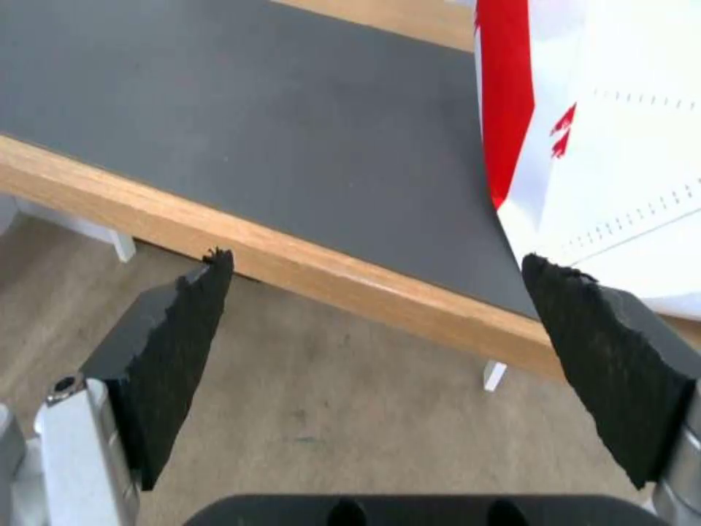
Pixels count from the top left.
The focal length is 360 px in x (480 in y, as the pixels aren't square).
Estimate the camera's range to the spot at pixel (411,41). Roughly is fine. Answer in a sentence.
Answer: The spot at pixel (411,41) appears at a camera distance of 51 cm.
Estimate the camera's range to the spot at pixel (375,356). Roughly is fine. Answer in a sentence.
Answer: The spot at pixel (375,356) appears at a camera distance of 117 cm.
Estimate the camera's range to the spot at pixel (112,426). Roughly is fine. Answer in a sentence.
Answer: The spot at pixel (112,426) appears at a camera distance of 7 cm.
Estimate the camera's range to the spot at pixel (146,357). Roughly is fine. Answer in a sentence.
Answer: The spot at pixel (146,357) appears at a camera distance of 8 cm.
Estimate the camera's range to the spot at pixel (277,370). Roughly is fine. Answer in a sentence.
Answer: The spot at pixel (277,370) appears at a camera distance of 108 cm.
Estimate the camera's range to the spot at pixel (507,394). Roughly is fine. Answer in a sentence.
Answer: The spot at pixel (507,394) appears at a camera distance of 119 cm.
